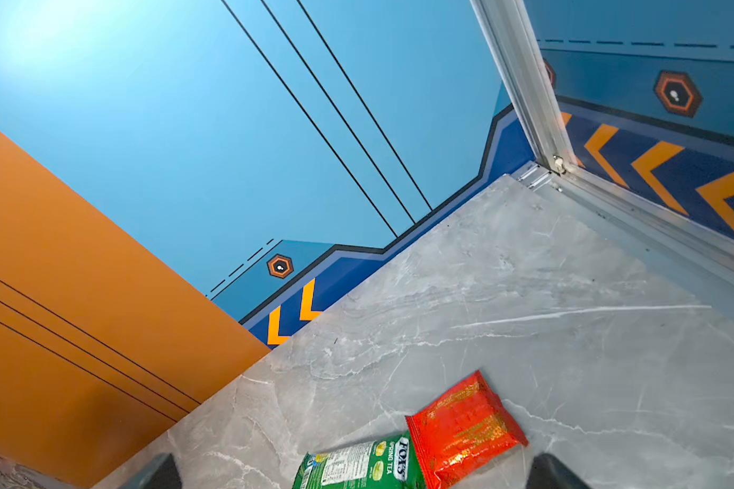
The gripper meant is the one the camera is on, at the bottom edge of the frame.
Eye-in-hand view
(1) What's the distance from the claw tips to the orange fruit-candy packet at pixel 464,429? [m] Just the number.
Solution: 0.28
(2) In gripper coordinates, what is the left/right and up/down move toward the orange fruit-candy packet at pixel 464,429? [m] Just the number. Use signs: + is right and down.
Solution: [0.10, 0.19]
